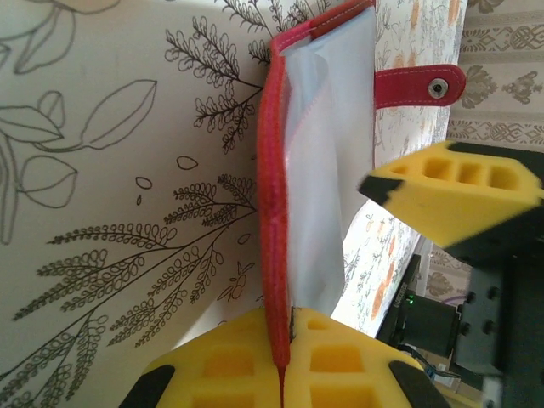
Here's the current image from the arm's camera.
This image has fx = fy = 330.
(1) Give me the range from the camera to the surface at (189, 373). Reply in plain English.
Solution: I'd say 61mm.
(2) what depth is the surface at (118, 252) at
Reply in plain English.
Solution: Roughly 72mm.
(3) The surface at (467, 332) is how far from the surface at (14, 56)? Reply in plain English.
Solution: Best guess: 190mm.
